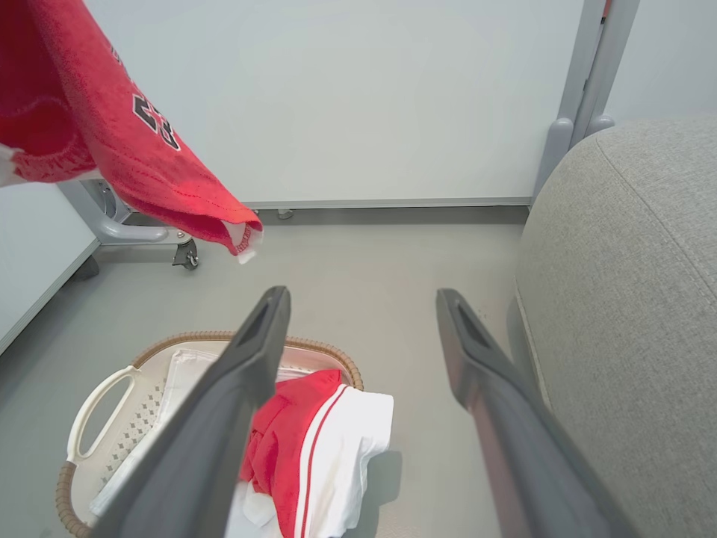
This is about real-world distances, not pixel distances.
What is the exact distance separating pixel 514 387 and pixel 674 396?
22.7 centimetres

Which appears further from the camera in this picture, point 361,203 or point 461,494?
point 361,203

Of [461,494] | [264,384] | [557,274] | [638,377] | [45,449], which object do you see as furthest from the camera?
[45,449]

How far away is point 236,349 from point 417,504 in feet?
1.489

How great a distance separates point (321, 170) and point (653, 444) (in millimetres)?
665

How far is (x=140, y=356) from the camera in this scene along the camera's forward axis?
1.462 ft

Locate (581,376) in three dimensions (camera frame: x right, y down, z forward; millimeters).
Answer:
(192, 93, 320)

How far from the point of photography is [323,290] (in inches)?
28.16

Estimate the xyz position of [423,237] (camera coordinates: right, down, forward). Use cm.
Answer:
(14.2, -6.9, 80.5)

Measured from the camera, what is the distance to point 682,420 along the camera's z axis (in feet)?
0.710

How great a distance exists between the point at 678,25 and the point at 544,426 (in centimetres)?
74.6

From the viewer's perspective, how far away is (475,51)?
58.2cm

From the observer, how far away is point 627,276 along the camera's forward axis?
285 mm

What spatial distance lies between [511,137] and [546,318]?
1.325 ft

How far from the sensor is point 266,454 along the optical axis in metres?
0.354

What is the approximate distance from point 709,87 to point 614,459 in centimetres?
65.4

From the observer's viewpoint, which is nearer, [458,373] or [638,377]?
[458,373]

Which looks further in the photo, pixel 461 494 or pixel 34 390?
pixel 34 390

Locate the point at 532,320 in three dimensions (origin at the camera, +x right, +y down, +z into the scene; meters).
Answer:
(0.210, 0.062, 0.448)

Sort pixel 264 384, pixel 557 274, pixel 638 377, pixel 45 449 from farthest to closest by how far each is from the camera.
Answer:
1. pixel 45 449
2. pixel 557 274
3. pixel 638 377
4. pixel 264 384

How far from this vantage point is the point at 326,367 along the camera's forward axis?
44.3 cm

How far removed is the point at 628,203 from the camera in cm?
31.3

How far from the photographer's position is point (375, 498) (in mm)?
447
